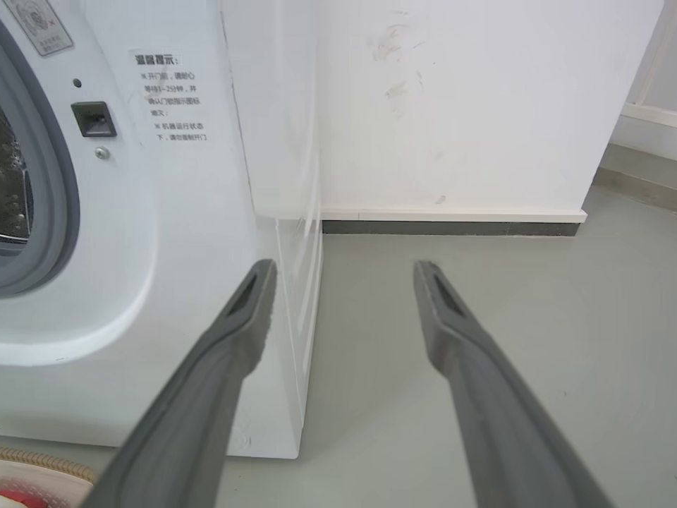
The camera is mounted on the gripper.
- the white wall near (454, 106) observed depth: 763 millimetres
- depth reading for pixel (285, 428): 432 millimetres
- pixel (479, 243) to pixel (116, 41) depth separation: 752 millimetres
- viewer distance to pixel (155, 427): 61 millimetres
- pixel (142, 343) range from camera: 331 millimetres
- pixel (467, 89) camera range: 742 millimetres
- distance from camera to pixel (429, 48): 701 millimetres
